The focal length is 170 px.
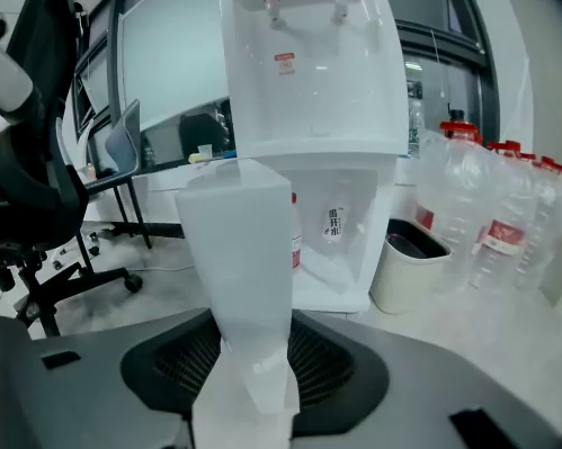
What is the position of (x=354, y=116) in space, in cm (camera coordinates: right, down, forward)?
(13.1, -18.6, 26.3)

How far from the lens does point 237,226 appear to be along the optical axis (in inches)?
2.16

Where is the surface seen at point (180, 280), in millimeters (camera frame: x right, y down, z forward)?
(-372, 212, 551)

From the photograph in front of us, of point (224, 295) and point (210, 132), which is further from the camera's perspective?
point (210, 132)

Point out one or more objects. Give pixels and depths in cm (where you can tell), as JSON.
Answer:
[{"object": "small bin", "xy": [412, 268], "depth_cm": 33.9}, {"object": "dispenser", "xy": [311, 61]}]

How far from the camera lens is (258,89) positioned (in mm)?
256

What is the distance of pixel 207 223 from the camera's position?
53 millimetres

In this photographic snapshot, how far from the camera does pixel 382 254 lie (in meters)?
0.399

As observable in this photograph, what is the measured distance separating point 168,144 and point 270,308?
1544 millimetres

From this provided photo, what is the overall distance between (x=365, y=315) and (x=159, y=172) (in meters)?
1.051

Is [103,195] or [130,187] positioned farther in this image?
[103,195]

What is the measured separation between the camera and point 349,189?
44.5 cm

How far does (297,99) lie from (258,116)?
0.076 metres

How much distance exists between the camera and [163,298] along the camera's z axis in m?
0.467

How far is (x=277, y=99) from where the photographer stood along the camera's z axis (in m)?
0.267

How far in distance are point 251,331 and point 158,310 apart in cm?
55.5

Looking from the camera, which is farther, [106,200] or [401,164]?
[106,200]

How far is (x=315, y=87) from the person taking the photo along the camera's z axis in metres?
0.251
